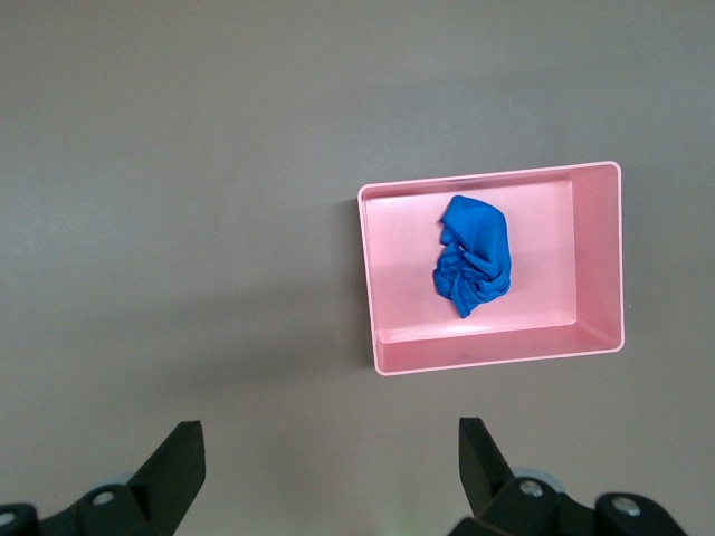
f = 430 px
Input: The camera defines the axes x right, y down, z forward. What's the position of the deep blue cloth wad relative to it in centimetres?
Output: (15.4, 0.6, 58.9)
